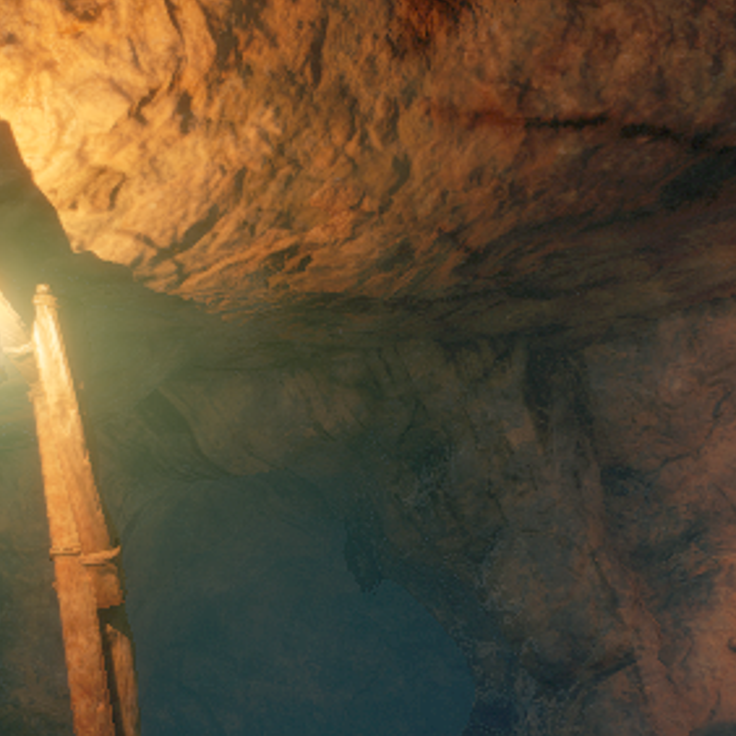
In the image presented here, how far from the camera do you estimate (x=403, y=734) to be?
16.2 m

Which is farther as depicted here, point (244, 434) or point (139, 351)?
point (244, 434)

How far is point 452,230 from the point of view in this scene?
623 cm

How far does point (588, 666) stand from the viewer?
382 inches

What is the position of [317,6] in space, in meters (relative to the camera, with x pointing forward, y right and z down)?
(4.62, -0.29, -1.86)

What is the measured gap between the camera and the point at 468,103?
5364mm

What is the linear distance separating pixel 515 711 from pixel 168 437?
6.28 metres

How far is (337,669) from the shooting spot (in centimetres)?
1729

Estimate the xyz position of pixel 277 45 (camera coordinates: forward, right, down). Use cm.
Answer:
(467, -50, -169)

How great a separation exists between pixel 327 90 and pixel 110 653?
11.6 feet

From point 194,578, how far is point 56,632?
253 inches

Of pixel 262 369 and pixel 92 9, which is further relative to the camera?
pixel 262 369

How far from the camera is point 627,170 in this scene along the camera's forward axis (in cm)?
591

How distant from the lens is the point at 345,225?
230 inches

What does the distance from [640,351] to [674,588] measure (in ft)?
9.79

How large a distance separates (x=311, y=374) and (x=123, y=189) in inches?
180

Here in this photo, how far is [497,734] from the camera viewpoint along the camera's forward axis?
11.5 meters

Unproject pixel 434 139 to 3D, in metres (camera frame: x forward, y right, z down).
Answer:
(5.47, 0.39, -1.39)

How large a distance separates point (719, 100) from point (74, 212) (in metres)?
3.89

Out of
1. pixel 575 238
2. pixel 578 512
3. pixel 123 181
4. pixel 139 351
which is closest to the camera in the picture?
pixel 123 181

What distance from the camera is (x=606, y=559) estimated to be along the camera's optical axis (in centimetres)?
1003

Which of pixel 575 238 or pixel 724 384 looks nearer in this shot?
pixel 575 238

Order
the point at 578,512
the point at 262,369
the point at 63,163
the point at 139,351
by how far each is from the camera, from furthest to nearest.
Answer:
1. the point at 578,512
2. the point at 262,369
3. the point at 139,351
4. the point at 63,163
